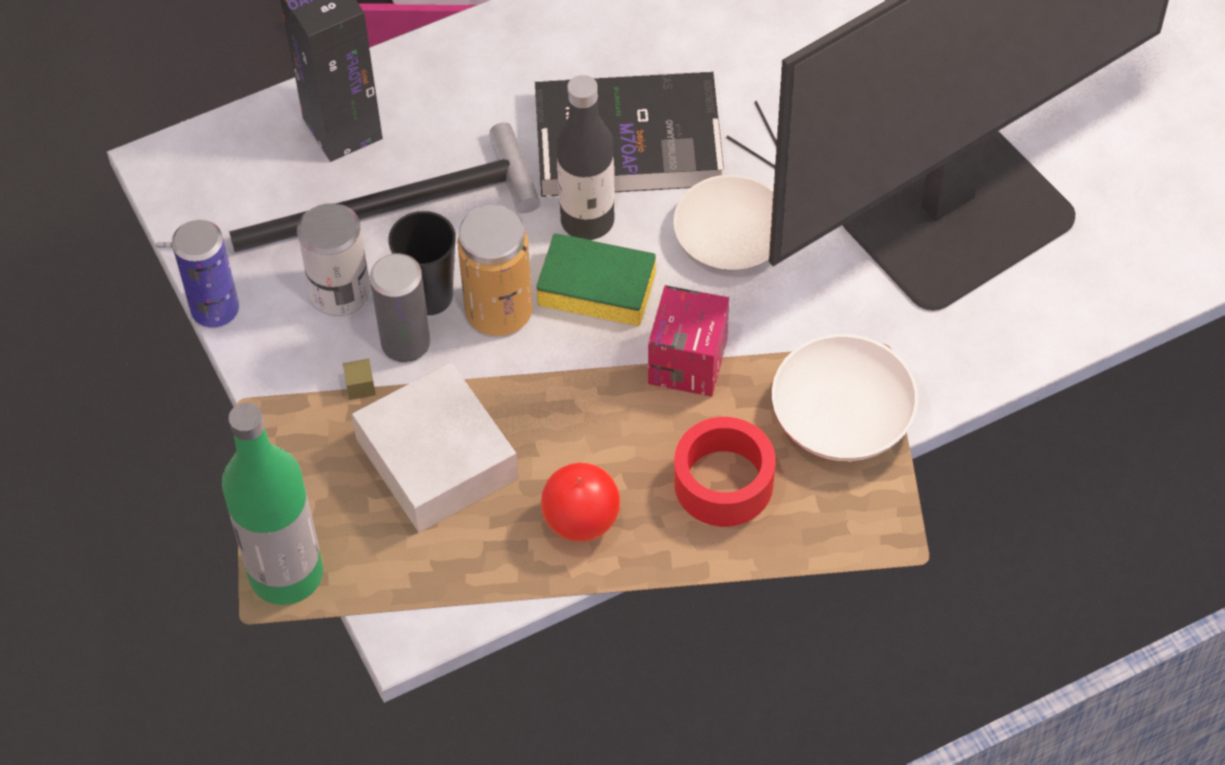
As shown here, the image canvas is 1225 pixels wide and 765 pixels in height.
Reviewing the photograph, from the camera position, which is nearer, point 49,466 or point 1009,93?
point 1009,93

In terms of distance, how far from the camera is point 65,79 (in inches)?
148.20

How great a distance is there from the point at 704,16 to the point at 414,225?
1.596 feet

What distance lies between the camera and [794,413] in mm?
2665

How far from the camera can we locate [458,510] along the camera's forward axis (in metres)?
2.617

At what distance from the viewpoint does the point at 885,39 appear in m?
2.416

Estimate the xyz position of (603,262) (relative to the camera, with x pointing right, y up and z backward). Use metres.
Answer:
(-0.010, 0.129, -2.739)

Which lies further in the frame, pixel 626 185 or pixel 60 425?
pixel 60 425

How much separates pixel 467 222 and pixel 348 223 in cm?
13.0

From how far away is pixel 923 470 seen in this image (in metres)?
3.390

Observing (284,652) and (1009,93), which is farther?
(284,652)

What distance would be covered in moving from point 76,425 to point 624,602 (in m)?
0.788

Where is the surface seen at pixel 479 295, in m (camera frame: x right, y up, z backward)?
(-0.138, 0.091, -2.667)

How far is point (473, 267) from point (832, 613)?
34.74 inches

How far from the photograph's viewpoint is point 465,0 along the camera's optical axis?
3818mm

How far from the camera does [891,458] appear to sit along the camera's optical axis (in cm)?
264.5

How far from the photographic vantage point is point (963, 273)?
9.043ft
